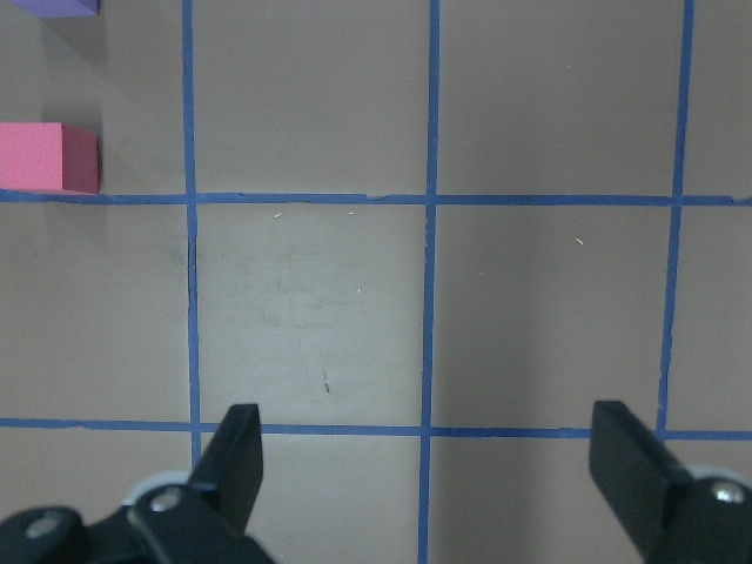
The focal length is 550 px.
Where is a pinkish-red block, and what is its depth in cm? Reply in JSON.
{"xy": [48, 156], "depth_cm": 48.5}
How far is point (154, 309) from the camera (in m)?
0.557
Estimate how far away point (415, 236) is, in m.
0.544
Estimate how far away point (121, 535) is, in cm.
9.5
